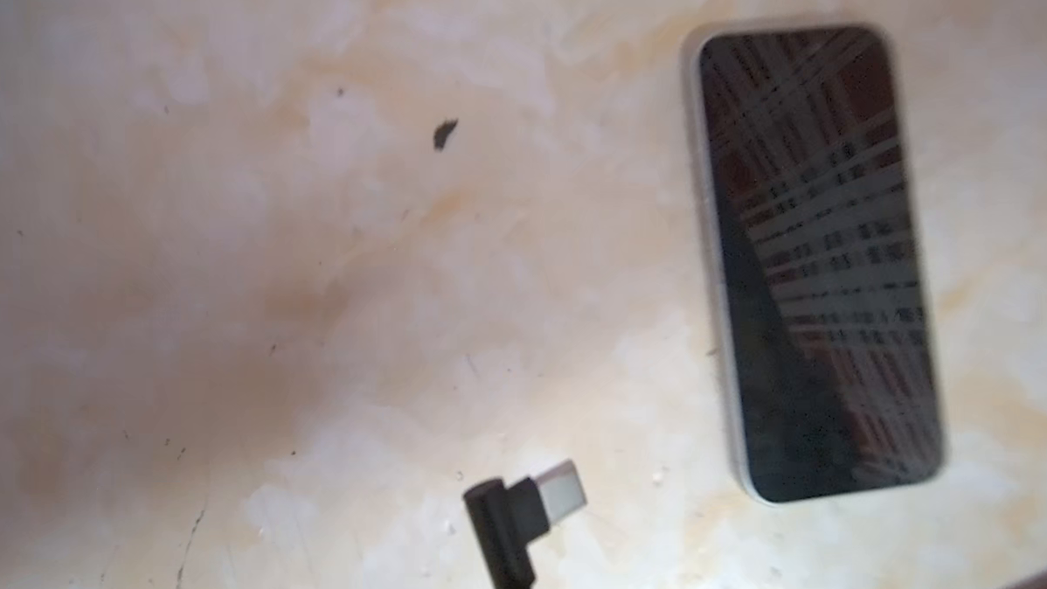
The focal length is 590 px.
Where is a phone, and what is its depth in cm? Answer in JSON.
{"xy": [834, 414], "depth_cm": 19.4}
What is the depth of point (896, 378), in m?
0.197
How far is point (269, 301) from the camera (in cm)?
18.8
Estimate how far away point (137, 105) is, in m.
0.190
